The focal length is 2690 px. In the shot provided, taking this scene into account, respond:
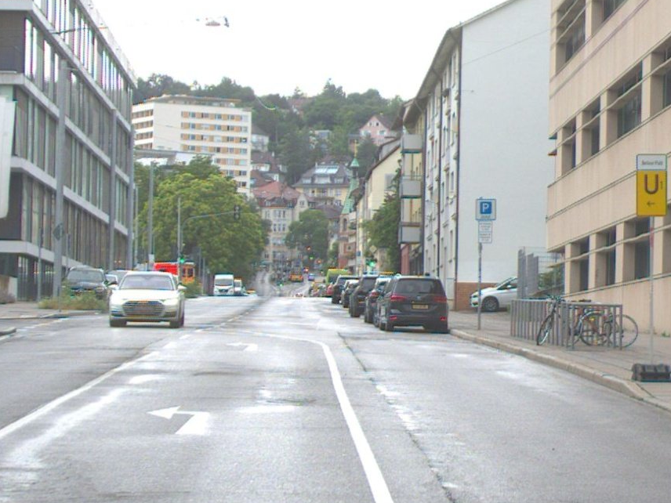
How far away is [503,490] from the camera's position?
1856 cm

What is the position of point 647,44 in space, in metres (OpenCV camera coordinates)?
(9.00, -5.96, 77.62)

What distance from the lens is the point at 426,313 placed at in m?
76.2

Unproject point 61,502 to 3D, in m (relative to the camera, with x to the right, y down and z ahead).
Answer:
(-1.73, 1.58, 16.96)

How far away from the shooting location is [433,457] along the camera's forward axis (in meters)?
21.4

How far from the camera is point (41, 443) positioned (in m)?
22.7

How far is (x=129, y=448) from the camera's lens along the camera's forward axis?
2179 cm

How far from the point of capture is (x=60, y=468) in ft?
65.7

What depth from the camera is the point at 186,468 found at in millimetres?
19977

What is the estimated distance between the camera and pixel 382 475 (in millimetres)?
19467

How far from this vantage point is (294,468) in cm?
2017
